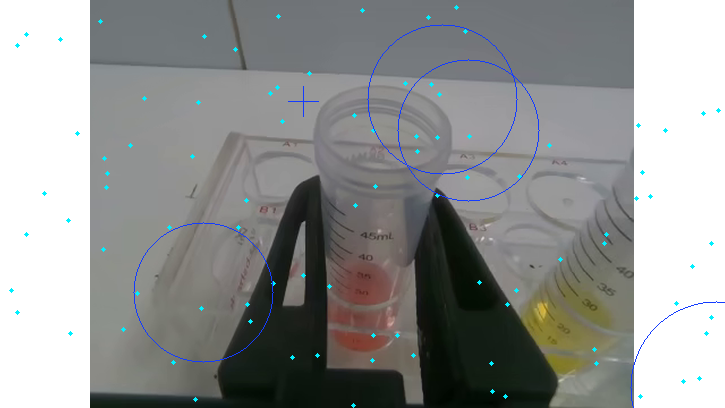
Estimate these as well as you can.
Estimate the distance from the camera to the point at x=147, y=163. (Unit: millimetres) 243 millimetres
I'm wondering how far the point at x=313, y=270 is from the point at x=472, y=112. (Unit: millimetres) 239 millimetres
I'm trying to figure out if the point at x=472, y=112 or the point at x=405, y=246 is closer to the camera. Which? the point at x=405, y=246
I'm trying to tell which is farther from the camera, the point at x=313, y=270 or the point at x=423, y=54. the point at x=423, y=54
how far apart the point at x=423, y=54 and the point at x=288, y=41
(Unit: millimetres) 112 millimetres
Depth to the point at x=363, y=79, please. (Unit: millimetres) 316 millimetres
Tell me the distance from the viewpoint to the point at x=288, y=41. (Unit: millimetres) 304 millimetres
